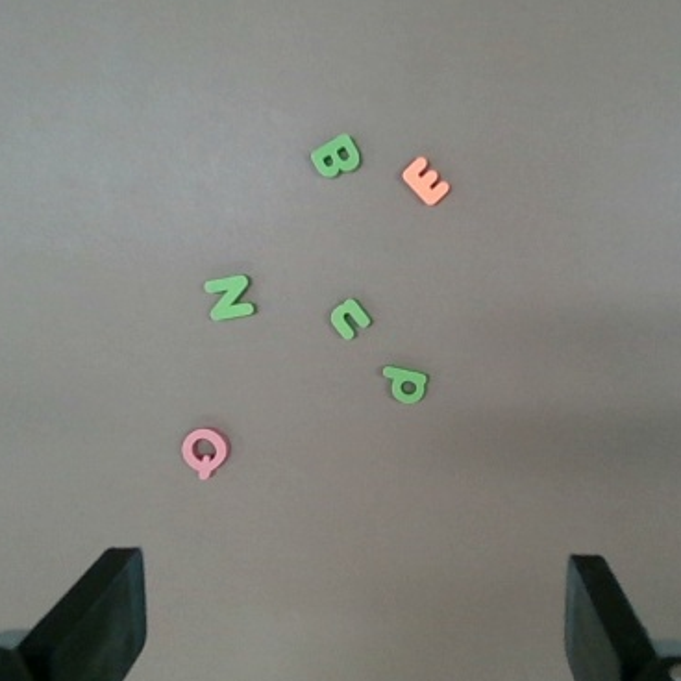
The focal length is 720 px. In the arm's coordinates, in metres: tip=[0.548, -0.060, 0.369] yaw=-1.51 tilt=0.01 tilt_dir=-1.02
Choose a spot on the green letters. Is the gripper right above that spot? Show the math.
Green letters: at (348, 319)
Where the gripper would land: (384, 359)
Gap right in the picture: about -0.026 m
Gap up in the picture: about 0.031 m
Picture right, in the arm's axes = (cos(yaw), sin(yaw)) = (cos(-1.51), sin(-1.51)) = (0.061, -0.998)
Picture up, in the arm's axes = (-sin(yaw), cos(yaw)) = (0.998, 0.061)
Move = gap right * picture right + gap up * picture up = -0.026 * (0.061, -0.998) + 0.031 * (0.998, 0.061) = (0.029, 0.028) m
New position = tip + move = (0.548, -0.060) + (0.029, 0.028) = (0.577, -0.032) m
Length of the move = sqrt(0.029^2 + 0.028^2) = 0.040 m
Lined up (within 0.02 m)? 0.040 >= 0.02, so no
